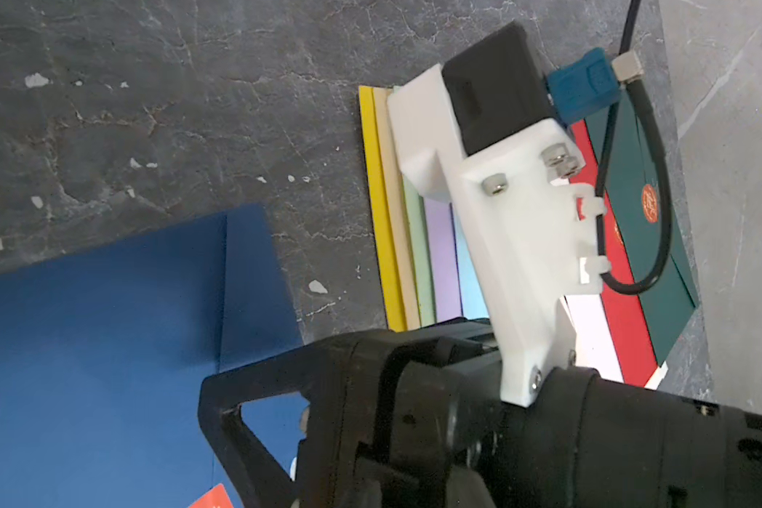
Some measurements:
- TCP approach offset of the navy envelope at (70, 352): 0.063 m
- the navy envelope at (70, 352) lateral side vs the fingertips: left
